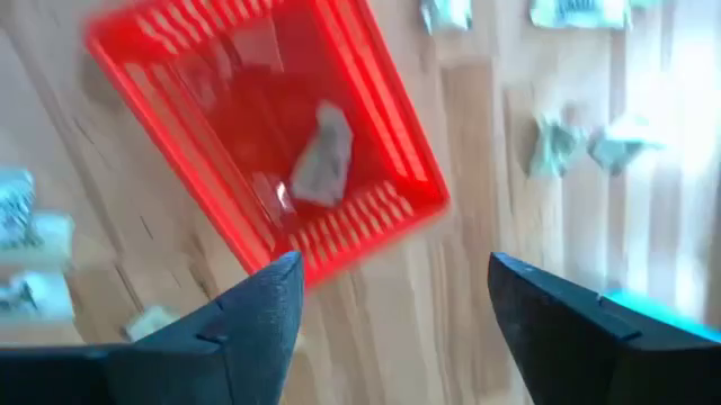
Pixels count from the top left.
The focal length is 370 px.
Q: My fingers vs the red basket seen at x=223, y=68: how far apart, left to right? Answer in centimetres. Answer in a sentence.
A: The side offset from the fingertips to the red basket seen at x=223, y=68 works out to 9.3 cm to the left.
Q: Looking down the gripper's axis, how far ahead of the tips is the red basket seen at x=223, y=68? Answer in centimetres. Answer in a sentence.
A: Projected onto the approach axis, the distance from the fingertips to the red basket seen at x=223, y=68 comes to 12.7 cm.
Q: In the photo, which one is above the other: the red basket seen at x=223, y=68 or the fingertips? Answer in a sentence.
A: The red basket seen at x=223, y=68 appears above the fingertips in the photo.
